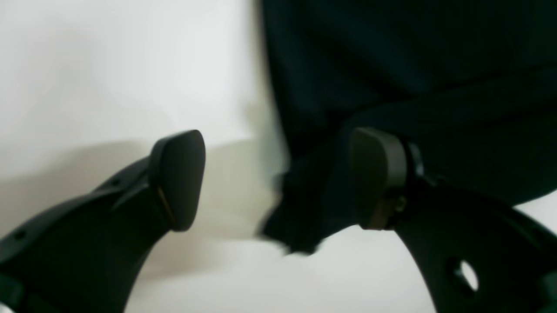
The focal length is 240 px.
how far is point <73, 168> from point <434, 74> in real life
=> In the real scene, point <434, 74> and point <73, 168> are separated by 24.7 cm, point to point.
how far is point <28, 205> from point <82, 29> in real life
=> In the real scene, point <82, 29> and point <28, 205> are separated by 14.0 cm, point to point.
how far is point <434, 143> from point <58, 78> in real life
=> In the real scene, point <58, 78> and point <434, 143> are separated by 24.6 cm, point to point.
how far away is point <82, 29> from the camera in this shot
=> The z-distance from the camera to point <82, 29> is 15.3 cm.
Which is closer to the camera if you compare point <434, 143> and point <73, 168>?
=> The nearer to the camera, of point <434, 143> and point <73, 168>, is point <434, 143>.
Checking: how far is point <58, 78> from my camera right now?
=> The distance between the lens and point <58, 78> is 16.0 cm.
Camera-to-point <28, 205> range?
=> Judging by eye, point <28, 205> is 17.9 cm from the camera.
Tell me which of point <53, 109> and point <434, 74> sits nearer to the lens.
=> Between point <53, 109> and point <434, 74>, the one more in the foreground is point <434, 74>.
